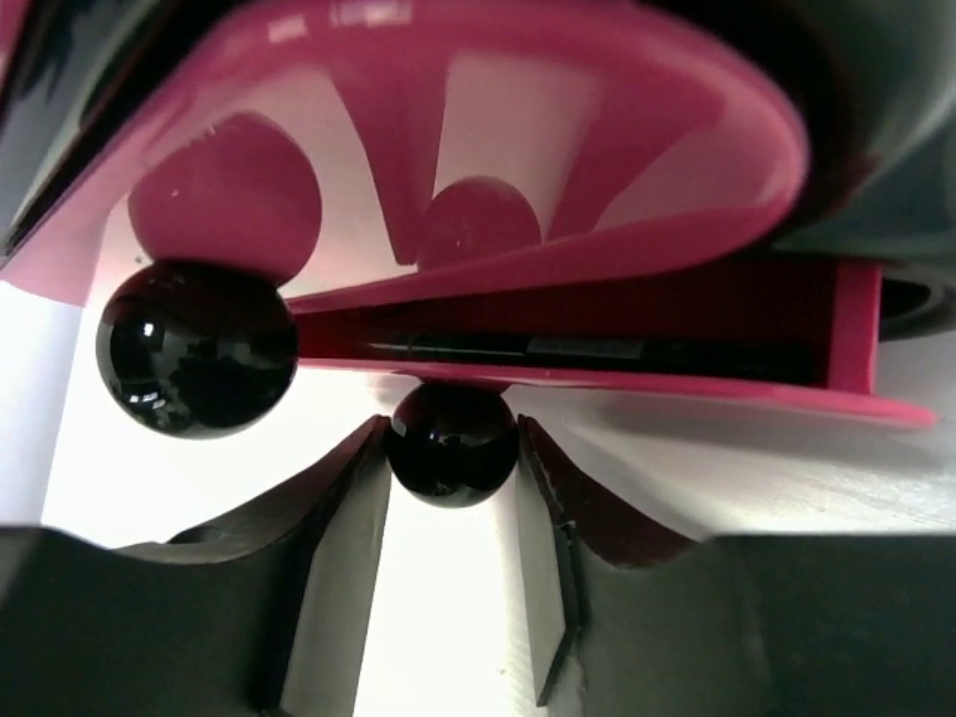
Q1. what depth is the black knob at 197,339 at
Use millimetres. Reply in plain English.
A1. The black knob at 197,339 has a depth from the camera of 82 mm.

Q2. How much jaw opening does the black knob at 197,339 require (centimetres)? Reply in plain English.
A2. The estimated width of the black knob at 197,339 is 2.8 cm.

